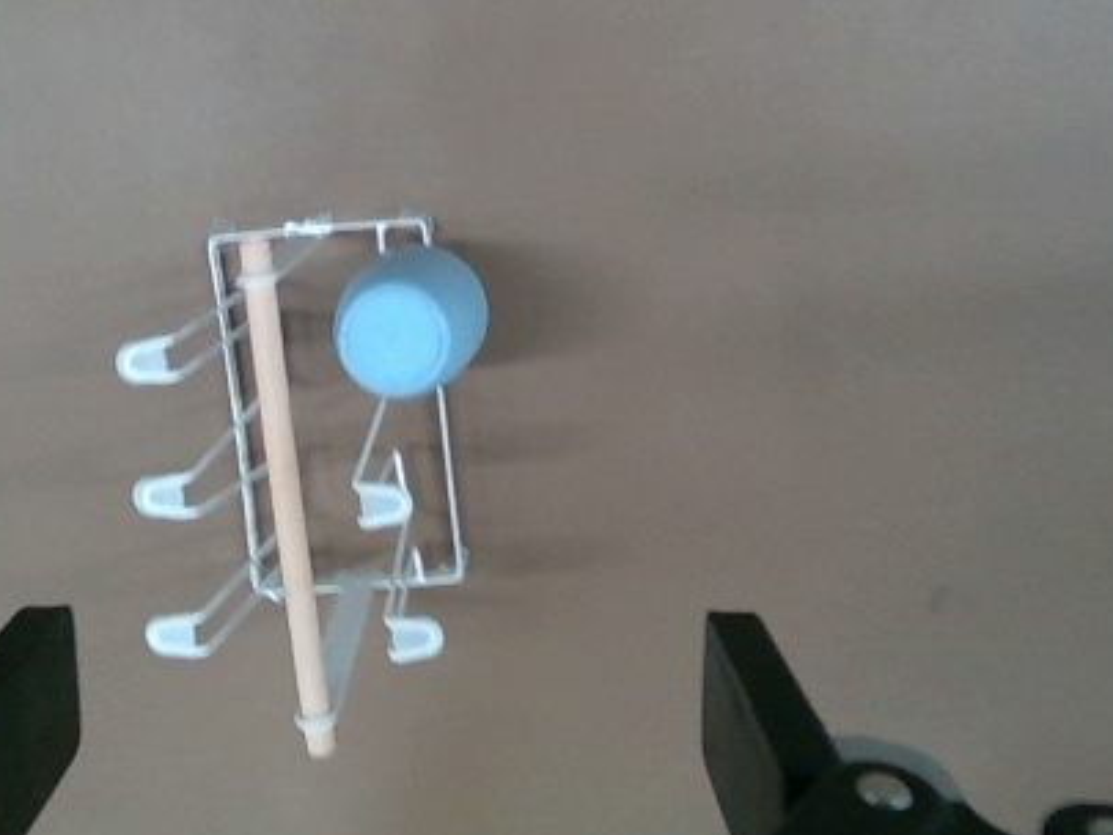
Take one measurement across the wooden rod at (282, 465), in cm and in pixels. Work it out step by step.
Physical size: about 24.8 cm
Endpoints: (253, 241), (321, 756)
Apparent size = sqrt((321 - 253)^2 + (756 - 241)^2) = 519 px
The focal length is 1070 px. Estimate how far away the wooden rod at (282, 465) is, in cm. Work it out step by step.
Distance = focal length * physical size / apparent size = 1070 * 24.8 / 519 = 51.1 cm
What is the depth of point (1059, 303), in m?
0.633
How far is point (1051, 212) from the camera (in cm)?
62.5
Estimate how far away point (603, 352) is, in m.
0.650
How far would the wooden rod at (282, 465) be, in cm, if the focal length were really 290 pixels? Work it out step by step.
Distance = focal length * physical size / apparent size = 290 * 24.8 / 519 = 13.9 cm
